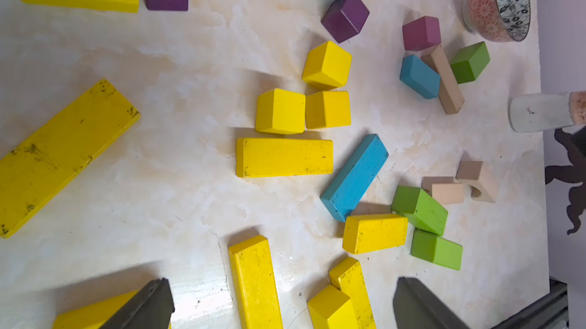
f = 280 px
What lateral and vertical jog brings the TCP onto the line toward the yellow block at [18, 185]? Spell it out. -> Left fourteen centimetres, then up zero centimetres.
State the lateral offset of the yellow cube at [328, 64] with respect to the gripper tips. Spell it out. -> Right four centimetres.
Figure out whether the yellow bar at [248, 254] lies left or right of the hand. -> Left.
